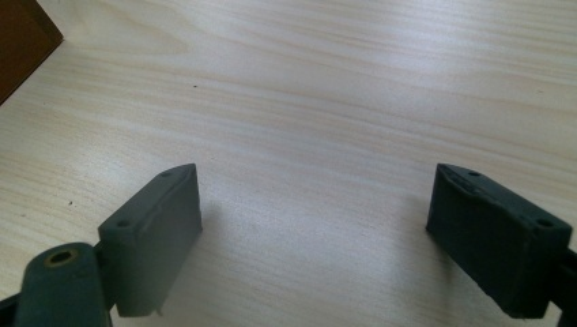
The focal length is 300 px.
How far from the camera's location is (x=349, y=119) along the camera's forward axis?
12.8 cm

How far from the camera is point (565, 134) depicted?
0.412 ft

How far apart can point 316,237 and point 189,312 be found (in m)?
0.05

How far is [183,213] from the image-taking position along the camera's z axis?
80mm

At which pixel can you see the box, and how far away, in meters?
(17, 37), 0.131 meters

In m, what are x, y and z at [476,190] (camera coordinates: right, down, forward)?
(0.048, 0.007, 0.074)

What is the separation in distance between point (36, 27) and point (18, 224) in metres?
0.09

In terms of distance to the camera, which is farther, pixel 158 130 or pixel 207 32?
pixel 207 32

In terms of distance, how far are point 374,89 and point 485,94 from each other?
0.167ft

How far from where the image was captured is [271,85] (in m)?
0.14

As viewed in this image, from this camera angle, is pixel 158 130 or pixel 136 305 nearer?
pixel 136 305

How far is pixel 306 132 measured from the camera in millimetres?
125

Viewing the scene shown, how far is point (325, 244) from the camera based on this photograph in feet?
0.34

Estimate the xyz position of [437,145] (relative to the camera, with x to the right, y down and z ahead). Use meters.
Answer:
(0.063, -0.008, 0.122)

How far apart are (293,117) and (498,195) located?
0.264 feet

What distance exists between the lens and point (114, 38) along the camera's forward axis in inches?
5.96

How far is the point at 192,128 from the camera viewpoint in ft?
0.41

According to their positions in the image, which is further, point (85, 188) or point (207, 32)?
point (207, 32)
